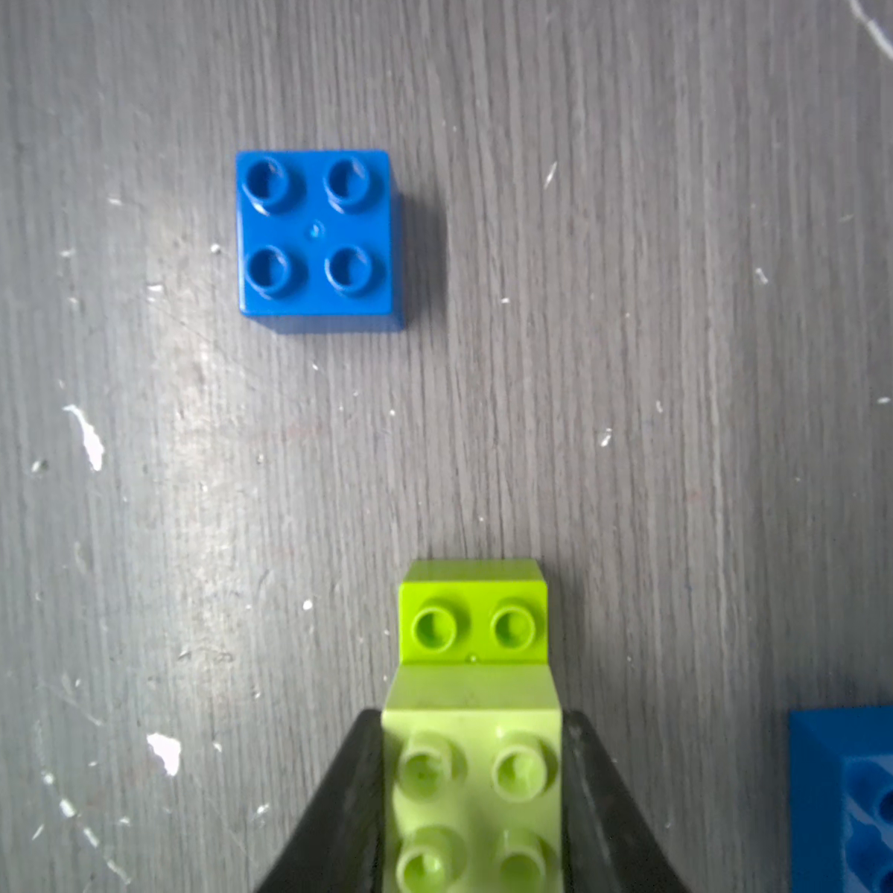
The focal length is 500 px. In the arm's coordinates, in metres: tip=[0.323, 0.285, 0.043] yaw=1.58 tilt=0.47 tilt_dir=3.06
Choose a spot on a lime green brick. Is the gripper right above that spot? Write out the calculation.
Lime green brick: at (469, 605)
Going straight down, the gripper lands at: (492, 735)
Error right in the picture ≈ -0.004 m
Error up in the picture ≈ 0.020 m
Picture right, in the arm's axes = (cos(yaw), sin(yaw)) = (cos(1.58), sin(1.58)) = (-0.009, 1.000)
Picture up, in the arm's axes = (-sin(yaw), cos(yaw)) = (-1.000, -0.009)
Move = error right · picture right + error up · picture up = -0.004 · (-0.009, 1.000) + 0.020 · (-1.000, -0.009) = (-0.020, -0.004) m
Goal = tip + move = (0.323, 0.285) + (-0.020, -0.004) = (0.303, 0.281) m
Length of the move = √((-0.020)² + (-0.004)²) = 0.02040 m
Lined up (within 0.02 m)? 0.02040 ≥ 0.02, so no
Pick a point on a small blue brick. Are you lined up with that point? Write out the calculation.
Small blue brick: at (320, 208)
Going straight down, the gripper lands at: (492, 735)
Error right in the picture ≈ -0.035 m
Error up in the picture ≈ 0.096 m
Picture right, in the arm's axes = (cos(yaw), sin(yaw)) = (cos(1.58), sin(1.58)) = (-0.009, 1.000)
Picture up, in the arm's axes = (-sin(yaw), cos(yaw)) = (-1.000, -0.009)
Move = error right · picture right + error up · picture up = -0.035 · (-0.009, 1.000) + 0.096 · (-1.000, -0.009) = (-0.096, -0.036) m
Goal = tip + move = (0.323, 0.285) + (-0.096, -0.036) = (0.227, 0.249) m
Length of the move = √((-0.096)² + (-0.036)²) = 0.103 m
Lined up (within 0.02 m)? 0.103 ≥ 0.02, so no
